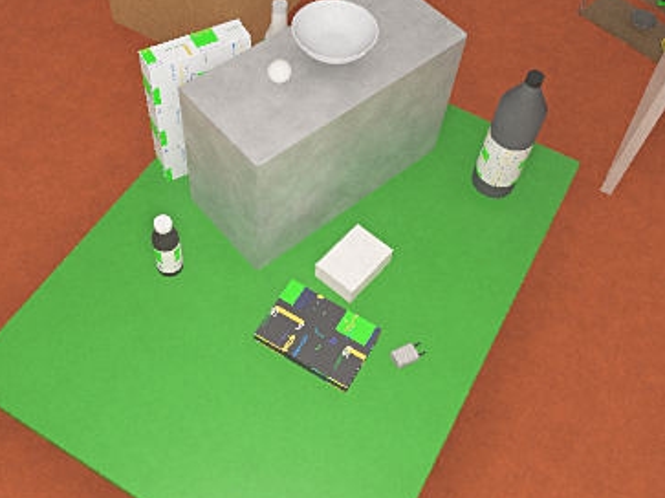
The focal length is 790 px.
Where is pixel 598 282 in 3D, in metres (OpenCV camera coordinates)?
(0.862, 0.108, 2.623)

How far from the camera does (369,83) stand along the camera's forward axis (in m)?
1.329

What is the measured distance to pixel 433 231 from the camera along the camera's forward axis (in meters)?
1.573

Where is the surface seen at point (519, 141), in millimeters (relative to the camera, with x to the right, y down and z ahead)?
(346, -199, 1473)

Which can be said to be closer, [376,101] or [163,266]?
[376,101]

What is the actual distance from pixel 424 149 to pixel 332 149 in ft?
1.144

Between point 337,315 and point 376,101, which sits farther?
point 337,315

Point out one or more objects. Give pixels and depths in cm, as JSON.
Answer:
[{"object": "bottle", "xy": [167, 248], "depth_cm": 138.8}, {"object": "box", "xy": [352, 262], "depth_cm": 147.0}, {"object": "bowl", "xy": [334, 30], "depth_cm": 138.4}]

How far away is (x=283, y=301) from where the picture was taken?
56.70 inches

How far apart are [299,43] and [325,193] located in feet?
0.946

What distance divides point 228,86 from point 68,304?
497mm

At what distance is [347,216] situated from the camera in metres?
1.576

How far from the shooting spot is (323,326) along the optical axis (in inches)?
55.91

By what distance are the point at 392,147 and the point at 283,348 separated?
44.3cm

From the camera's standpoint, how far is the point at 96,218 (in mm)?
2598

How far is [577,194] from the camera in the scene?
2.805 metres

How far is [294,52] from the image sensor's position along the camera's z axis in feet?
4.445
